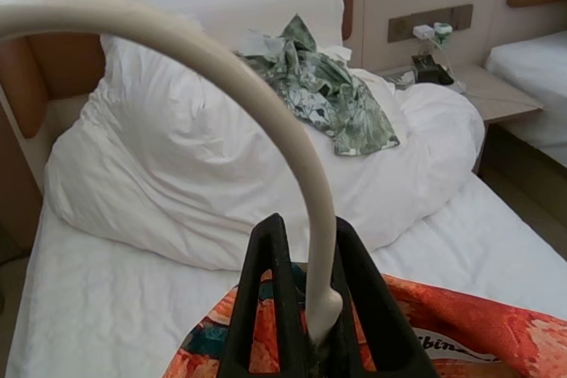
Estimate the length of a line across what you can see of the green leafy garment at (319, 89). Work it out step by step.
Real size ≈ 34.7 cm
Endpoints: (268, 36), (378, 150)
Size in pixels = sqrt((378 - 268)^2 + (150 - 36)^2) = 158 px
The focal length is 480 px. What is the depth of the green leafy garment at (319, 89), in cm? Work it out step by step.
Distance from the camera = focal length * real size / size in pixels = 480 * 34.7 / 158 = 105.4 cm
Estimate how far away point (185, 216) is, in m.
1.08
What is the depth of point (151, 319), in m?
1.00
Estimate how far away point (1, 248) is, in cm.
205.8
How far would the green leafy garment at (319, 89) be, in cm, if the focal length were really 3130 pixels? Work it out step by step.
Distance from the camera = focal length * real size / size in pixels = 3130 * 34.7 / 158 = 687.4 cm
